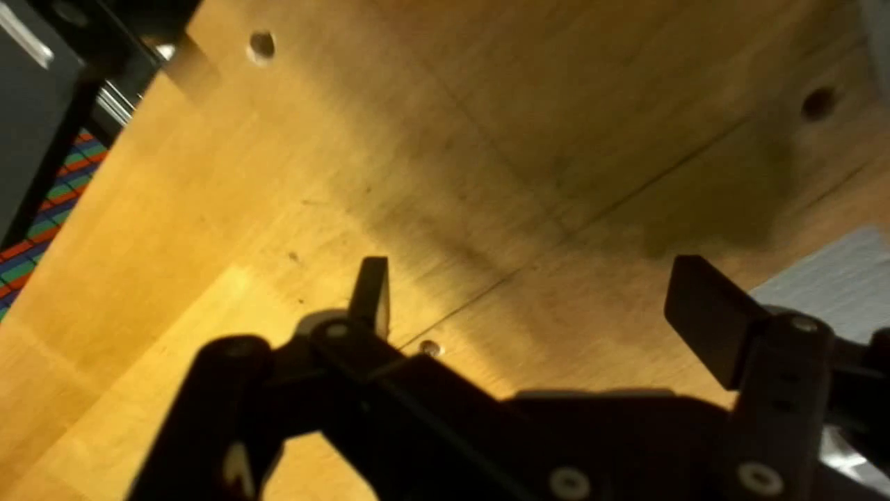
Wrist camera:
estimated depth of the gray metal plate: 16.7 centimetres
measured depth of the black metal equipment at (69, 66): 14.1 centimetres
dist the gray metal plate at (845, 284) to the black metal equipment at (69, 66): 24.4 centimetres
